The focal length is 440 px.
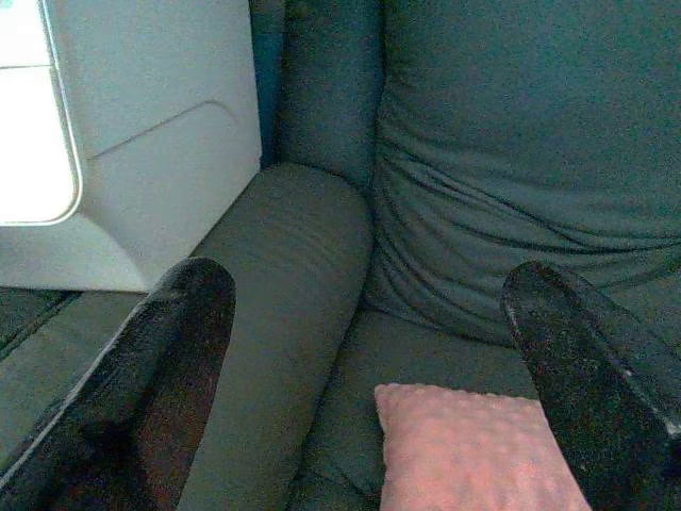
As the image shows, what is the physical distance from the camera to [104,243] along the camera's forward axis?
31.6 centimetres

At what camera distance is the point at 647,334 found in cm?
6.8

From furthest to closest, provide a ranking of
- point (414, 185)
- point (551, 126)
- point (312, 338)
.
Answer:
point (414, 185)
point (551, 126)
point (312, 338)

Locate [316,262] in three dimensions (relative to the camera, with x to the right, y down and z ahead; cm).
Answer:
(-3.0, 0.8, 48.1)

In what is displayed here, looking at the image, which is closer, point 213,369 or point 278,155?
point 213,369

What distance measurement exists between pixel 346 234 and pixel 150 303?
473mm

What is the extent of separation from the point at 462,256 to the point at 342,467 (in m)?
0.28

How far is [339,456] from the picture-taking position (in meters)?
0.42

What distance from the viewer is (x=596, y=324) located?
72mm

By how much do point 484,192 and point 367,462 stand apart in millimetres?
338

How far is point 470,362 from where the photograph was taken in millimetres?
517

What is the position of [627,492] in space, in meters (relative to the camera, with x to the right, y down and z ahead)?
(0.041, 0.034, 0.062)

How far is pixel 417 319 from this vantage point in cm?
57.1

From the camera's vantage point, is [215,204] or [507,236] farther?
[507,236]

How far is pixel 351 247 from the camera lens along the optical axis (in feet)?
1.79

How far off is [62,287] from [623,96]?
0.59 metres

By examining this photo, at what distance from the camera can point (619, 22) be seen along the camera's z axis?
0.45 m

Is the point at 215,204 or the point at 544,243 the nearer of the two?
the point at 215,204

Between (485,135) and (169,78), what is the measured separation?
0.35m

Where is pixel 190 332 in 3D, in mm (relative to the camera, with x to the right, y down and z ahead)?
(-26, 13, 75)

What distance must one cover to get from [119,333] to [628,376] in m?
0.08

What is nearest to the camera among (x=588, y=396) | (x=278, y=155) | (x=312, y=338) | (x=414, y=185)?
(x=588, y=396)

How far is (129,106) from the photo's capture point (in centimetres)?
30.4
